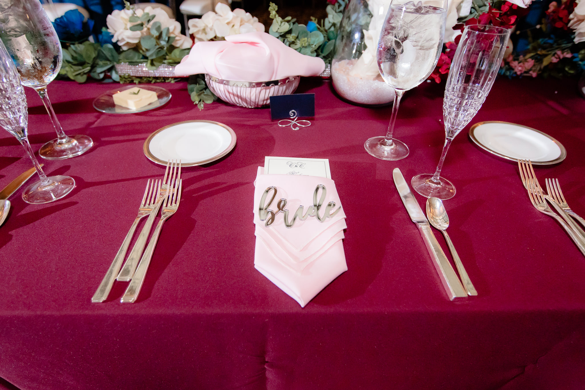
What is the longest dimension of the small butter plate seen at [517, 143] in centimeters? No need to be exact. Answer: 17 cm or so.
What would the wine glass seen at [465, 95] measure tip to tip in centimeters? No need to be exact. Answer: It's about 23 cm long.
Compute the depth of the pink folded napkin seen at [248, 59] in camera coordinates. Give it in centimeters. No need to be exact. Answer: About 65 cm from the camera.
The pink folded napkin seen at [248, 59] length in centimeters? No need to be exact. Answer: Probably 25 cm.
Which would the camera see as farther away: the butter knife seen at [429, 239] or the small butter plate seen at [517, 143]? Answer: The small butter plate is further.
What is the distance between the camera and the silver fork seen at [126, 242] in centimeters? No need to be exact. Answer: It's roughly 42 cm from the lens.
